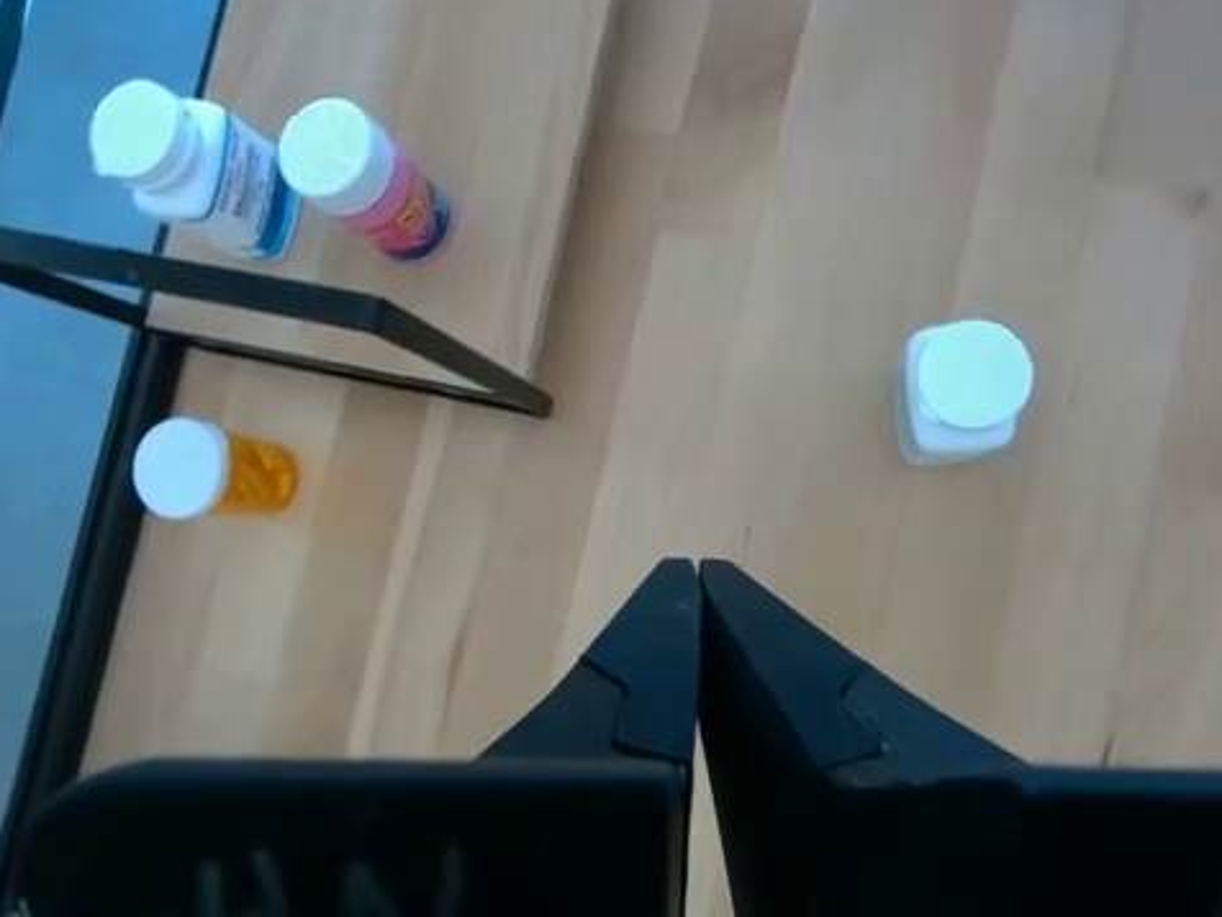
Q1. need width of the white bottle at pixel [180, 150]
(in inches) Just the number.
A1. 2.0

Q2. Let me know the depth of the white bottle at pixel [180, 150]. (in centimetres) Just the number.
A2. 31.6

